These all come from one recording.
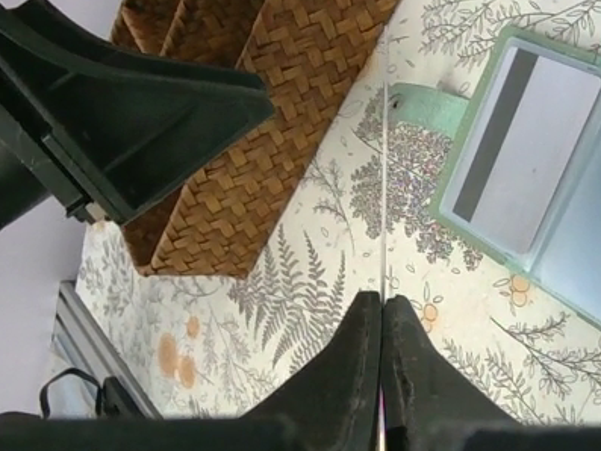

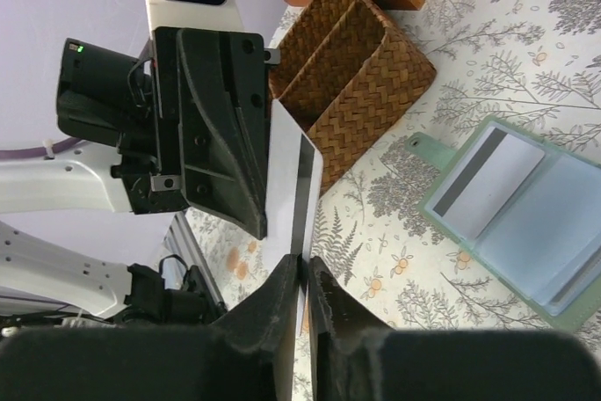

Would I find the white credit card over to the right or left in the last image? right
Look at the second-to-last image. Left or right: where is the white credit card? right
